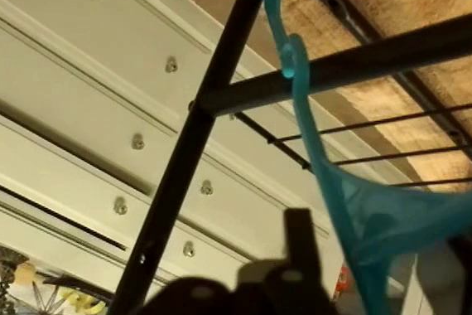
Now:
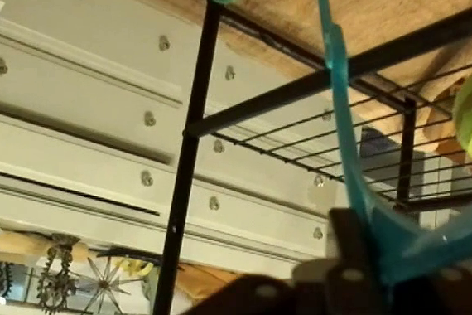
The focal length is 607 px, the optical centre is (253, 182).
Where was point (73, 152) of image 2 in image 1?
[43, 158]
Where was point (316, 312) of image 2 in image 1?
on the gripper
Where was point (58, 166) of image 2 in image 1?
[22, 170]
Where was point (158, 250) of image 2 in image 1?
[113, 288]
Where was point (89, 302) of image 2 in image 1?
out of view
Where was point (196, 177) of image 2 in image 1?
[175, 216]
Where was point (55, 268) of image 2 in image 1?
out of view
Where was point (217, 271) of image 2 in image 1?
out of view
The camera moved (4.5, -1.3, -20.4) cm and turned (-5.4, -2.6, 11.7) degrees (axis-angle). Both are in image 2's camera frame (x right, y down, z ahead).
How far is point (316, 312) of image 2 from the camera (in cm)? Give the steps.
Match in image 1: it moves with the camera, so can't triangulate
Depth: about 12.2 cm
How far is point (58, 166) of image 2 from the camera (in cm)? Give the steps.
Match in image 1: (22, 170)
Lens distortion: small
Corrected for the turn = (22, 170) rotated by (5.4, 2.6, -11.7) degrees = (49, 157)
Disparity in x = 49 - 58 = -9 px, too small to triangulate
Depth: about 163.7 cm
